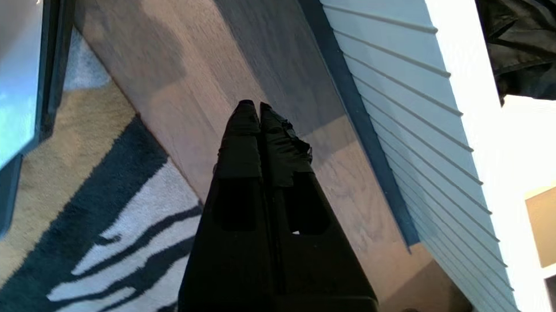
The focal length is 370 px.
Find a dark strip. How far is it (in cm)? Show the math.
Pixel: (135, 159)
Endpoints: (57, 217), (92, 244)
Size in pixels = √((92 − 57)² + (244 − 217)²) = 44 px
Real size ≈ 7.9 cm
Depth = focal length × real size / size in pixels = 370 × 7.9 / 44 = 66.4 cm
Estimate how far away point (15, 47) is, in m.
0.296
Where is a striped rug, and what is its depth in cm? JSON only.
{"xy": [85, 266], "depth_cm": 68.2}
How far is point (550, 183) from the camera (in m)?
0.340
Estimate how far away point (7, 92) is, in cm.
31.5
